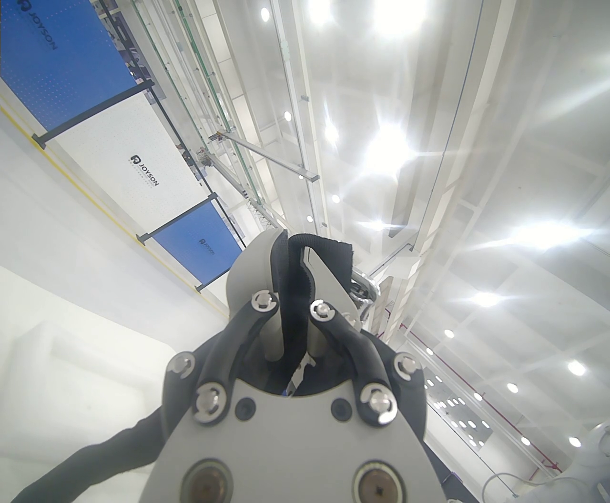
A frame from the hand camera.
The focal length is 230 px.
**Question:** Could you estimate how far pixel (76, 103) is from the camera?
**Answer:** About 1.97 m.

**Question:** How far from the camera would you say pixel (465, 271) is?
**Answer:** About 4.69 m.

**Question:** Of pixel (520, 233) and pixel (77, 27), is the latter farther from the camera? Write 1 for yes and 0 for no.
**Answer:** 0

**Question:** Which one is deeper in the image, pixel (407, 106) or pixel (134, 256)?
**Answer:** Pixel (407, 106).

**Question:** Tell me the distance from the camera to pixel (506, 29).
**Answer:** About 2.20 m.

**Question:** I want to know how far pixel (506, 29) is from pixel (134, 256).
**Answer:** About 5.03 m.

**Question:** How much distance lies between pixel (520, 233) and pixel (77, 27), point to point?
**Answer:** About 6.02 m.

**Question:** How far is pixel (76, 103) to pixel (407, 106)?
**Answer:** About 4.05 m.

